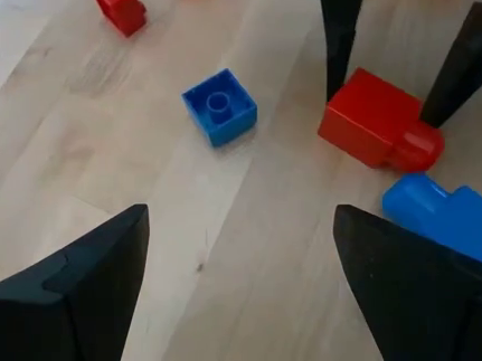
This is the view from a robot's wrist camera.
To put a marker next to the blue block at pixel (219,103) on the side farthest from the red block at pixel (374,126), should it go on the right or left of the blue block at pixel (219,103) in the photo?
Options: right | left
left
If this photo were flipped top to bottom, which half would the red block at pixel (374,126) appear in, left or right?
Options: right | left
right
